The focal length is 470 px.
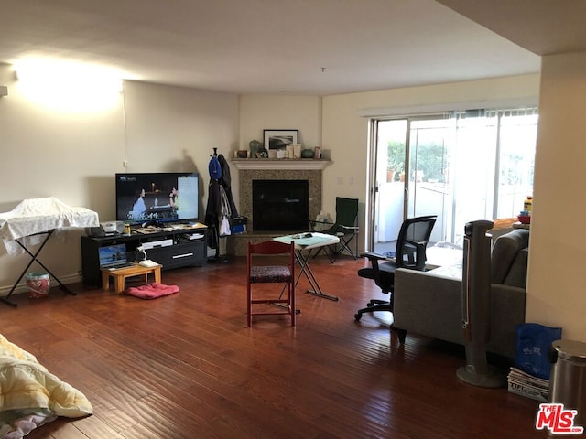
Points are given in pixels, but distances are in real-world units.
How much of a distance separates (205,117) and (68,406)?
16.1 feet

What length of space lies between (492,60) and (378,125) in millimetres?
2464

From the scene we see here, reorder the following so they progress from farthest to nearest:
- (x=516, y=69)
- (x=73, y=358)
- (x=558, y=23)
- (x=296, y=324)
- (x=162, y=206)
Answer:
(x=162, y=206) > (x=516, y=69) > (x=296, y=324) > (x=73, y=358) > (x=558, y=23)

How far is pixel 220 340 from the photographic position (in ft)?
12.6

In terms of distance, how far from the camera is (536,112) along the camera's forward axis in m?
5.45

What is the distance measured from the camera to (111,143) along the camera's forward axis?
5852mm

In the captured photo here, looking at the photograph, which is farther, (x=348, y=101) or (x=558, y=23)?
(x=348, y=101)

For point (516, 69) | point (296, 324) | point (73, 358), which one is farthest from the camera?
point (516, 69)

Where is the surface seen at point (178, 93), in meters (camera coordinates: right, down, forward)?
(-1.60, -1.75, 6.49)

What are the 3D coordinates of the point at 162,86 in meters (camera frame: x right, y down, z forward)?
(-1.77, -1.80, 6.30)

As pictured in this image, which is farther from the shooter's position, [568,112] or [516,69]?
[516,69]

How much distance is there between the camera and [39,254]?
532cm

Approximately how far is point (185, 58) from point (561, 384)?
164 inches

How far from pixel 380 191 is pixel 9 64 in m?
5.15

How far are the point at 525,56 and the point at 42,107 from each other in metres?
5.14

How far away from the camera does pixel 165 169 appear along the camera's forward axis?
646 centimetres

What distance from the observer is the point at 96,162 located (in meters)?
5.74

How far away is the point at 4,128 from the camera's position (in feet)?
16.3

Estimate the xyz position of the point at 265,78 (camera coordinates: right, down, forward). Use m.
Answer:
(-0.33, -1.74, 5.74)

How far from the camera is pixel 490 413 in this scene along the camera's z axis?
2.71 metres

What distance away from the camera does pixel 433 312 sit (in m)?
3.44

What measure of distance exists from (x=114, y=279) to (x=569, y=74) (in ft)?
15.5

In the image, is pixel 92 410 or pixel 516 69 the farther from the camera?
pixel 516 69
